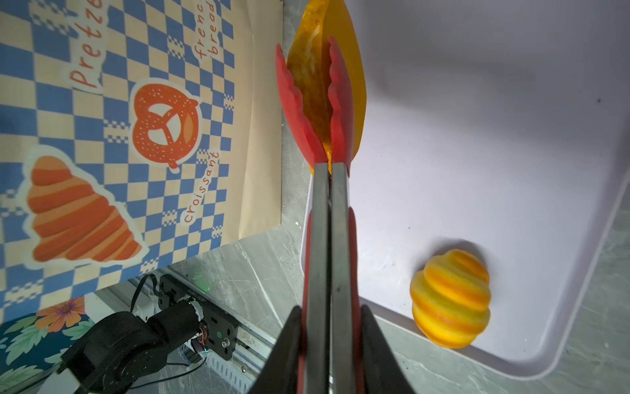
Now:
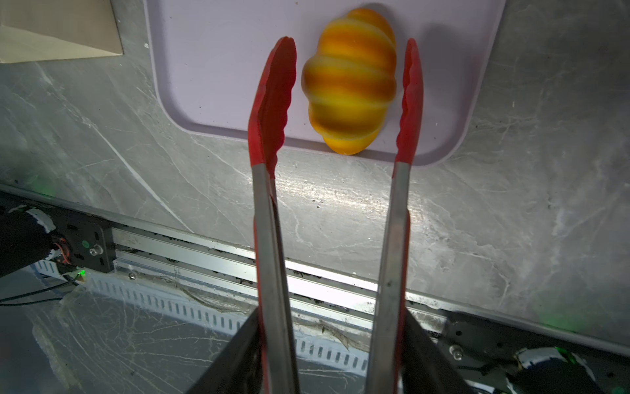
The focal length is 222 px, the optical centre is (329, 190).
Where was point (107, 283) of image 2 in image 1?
[223, 365]
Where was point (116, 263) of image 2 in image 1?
[234, 354]
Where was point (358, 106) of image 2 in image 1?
[460, 337]
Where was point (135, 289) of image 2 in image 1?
[242, 379]
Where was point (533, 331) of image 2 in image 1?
out of view
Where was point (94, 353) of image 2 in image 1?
out of view
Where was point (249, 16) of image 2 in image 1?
[372, 227]
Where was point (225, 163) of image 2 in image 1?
hidden
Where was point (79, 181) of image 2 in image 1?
[227, 288]
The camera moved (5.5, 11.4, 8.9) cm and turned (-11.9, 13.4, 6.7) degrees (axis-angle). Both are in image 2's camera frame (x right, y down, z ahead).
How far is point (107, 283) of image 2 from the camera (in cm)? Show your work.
Match in image 1: (223, 365)
Lens distortion: small, but non-square pixels can throw off triangulation
Estimated depth ≈ 29.9 cm
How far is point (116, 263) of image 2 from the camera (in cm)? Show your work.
Match in image 1: (234, 354)
Lens distortion: small, but non-square pixels can throw off triangulation
Estimated depth ≈ 28.6 cm
